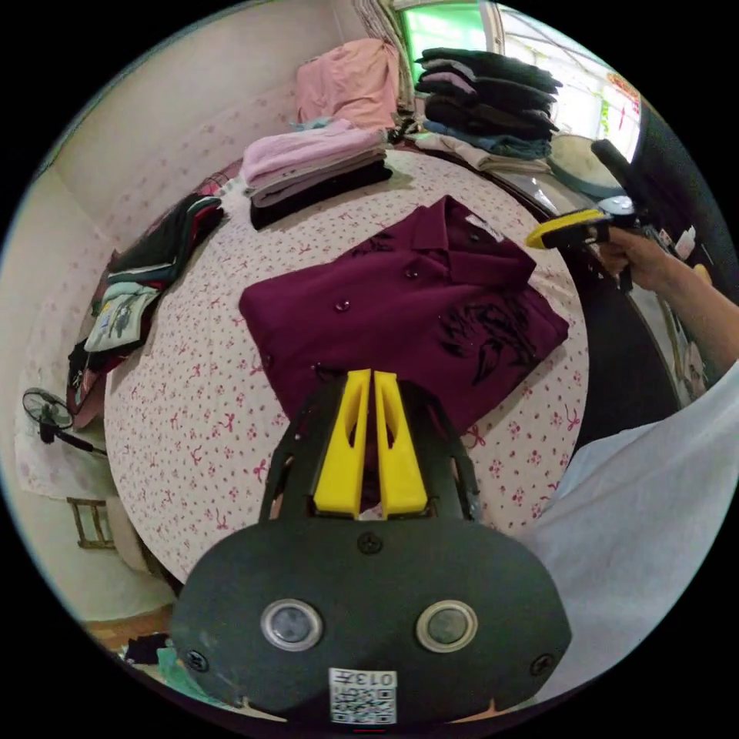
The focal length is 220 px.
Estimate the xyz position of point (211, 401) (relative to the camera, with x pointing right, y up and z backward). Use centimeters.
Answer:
(-27.5, -4.7, -30.9)

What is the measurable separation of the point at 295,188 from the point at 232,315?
35.1 centimetres

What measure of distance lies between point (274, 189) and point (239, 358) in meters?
0.41

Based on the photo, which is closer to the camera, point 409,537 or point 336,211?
point 409,537

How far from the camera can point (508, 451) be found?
8.94 inches

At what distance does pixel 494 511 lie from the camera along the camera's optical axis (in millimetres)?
206

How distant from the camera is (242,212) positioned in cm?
52.0

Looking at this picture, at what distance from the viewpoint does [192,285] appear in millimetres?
430

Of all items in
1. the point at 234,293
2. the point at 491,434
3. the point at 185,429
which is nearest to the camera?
the point at 491,434

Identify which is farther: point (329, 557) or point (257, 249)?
point (257, 249)

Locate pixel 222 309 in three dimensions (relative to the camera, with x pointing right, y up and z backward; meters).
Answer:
(-0.309, 0.132, -0.373)

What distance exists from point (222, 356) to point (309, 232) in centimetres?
31.9

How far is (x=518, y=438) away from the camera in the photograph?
229mm

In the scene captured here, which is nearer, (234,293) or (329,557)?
(329,557)

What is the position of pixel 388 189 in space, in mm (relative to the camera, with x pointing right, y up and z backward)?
(42, 466, -431)

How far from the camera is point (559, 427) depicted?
222 millimetres

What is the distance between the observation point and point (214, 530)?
23.6cm

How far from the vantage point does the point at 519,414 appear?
238 millimetres

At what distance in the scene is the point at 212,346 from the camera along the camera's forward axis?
0.34 metres

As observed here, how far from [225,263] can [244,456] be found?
46.3cm

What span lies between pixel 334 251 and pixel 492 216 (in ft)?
1.16

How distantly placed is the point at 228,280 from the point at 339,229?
0.28 metres

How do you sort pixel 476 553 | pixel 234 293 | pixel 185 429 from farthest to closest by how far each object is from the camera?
pixel 234 293
pixel 185 429
pixel 476 553
